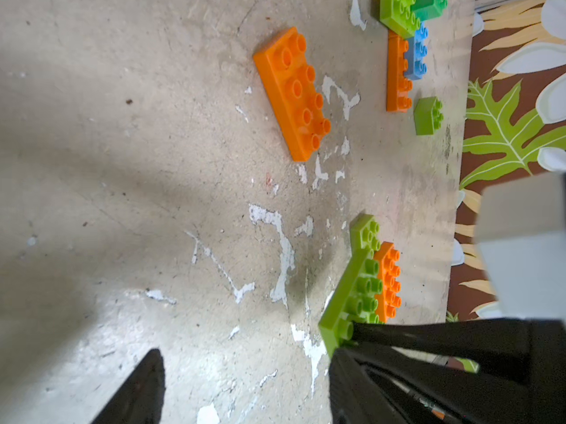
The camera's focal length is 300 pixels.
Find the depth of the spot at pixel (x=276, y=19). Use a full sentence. The spot at pixel (x=276, y=19) has a depth from the camera of 16 centimetres.
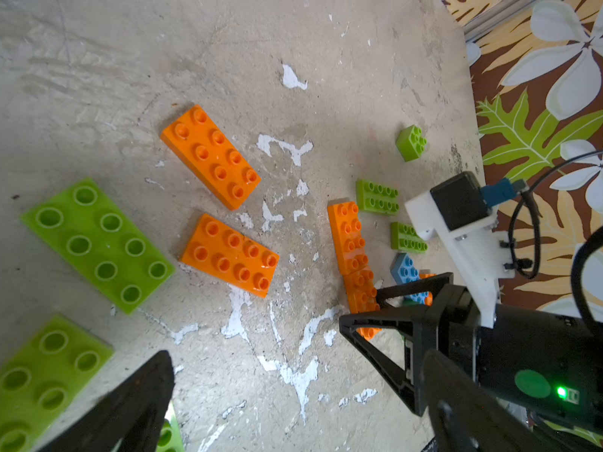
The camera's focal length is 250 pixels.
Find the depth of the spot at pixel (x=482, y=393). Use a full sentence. The spot at pixel (x=482, y=393) has a depth from the camera of 7 centimetres.
